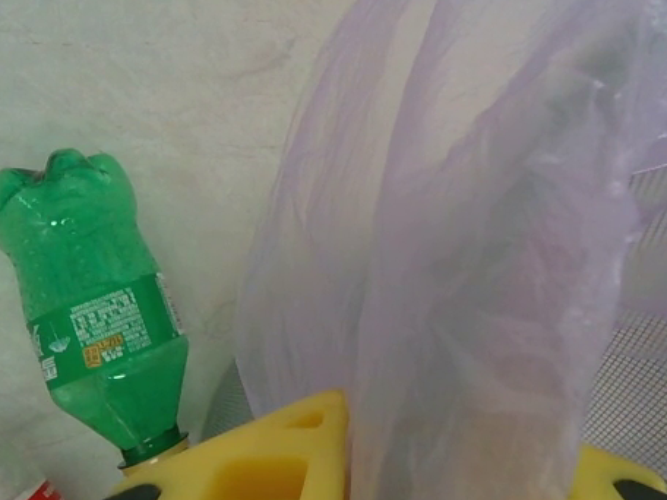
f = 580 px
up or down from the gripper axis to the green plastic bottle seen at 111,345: down
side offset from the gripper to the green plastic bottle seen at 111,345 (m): 0.114 left
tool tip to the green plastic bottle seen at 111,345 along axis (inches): 4.9
